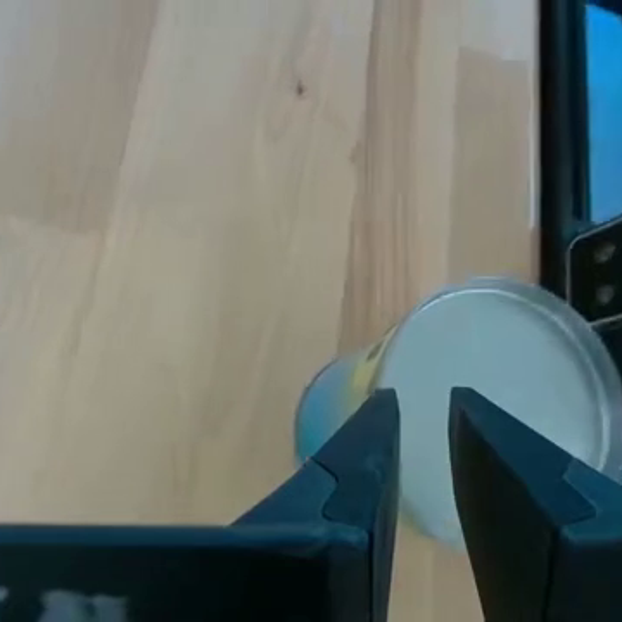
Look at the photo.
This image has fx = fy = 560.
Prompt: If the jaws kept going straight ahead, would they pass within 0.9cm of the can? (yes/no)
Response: No

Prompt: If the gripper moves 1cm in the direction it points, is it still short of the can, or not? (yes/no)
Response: Yes

